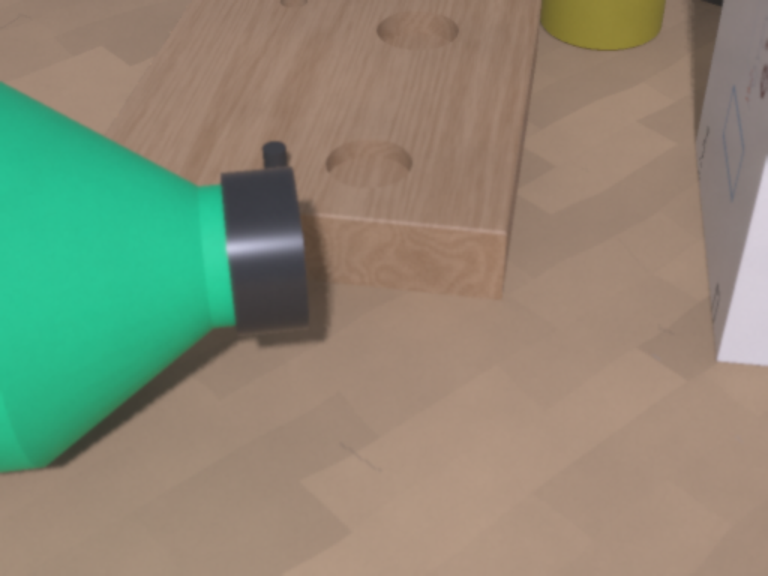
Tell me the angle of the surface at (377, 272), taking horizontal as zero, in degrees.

90

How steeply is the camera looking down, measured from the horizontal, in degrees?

40

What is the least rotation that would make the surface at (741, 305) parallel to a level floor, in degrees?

90

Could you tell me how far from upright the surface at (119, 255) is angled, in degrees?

34

